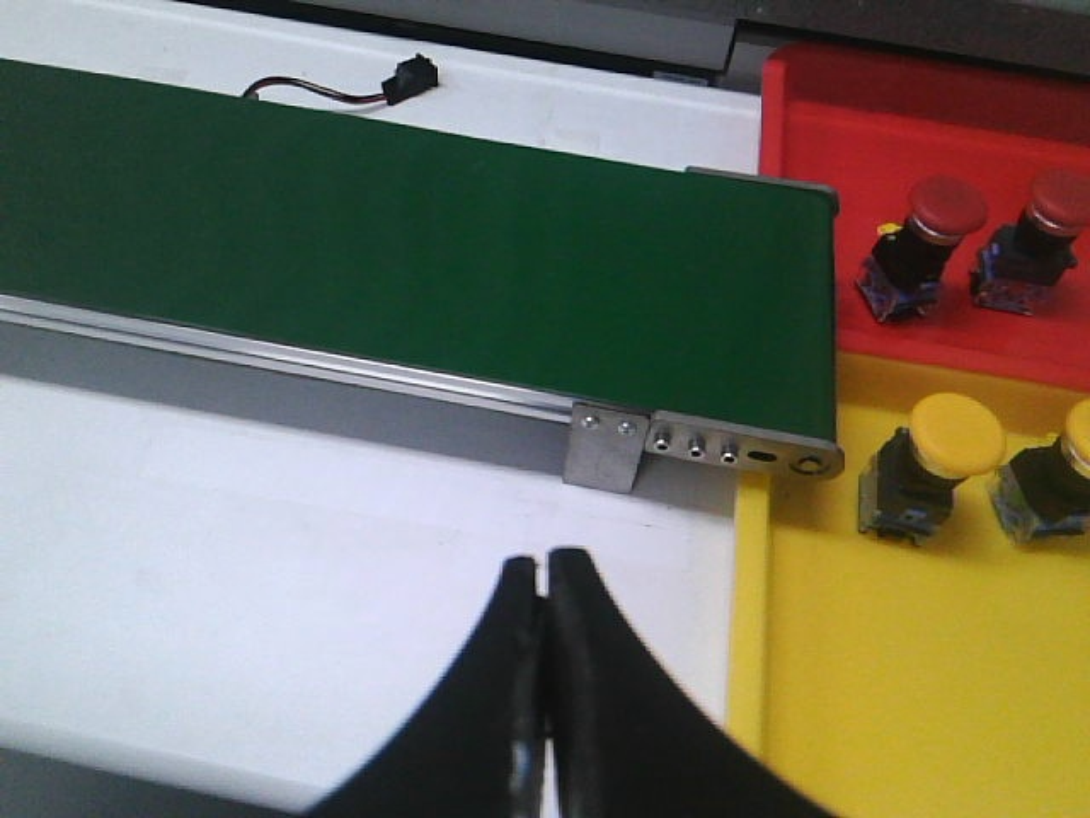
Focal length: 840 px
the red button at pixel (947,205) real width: 0.036 metres
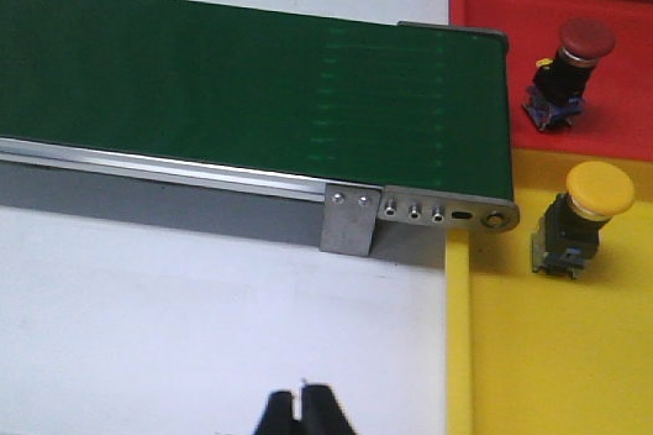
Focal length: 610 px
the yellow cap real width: 0.036 metres
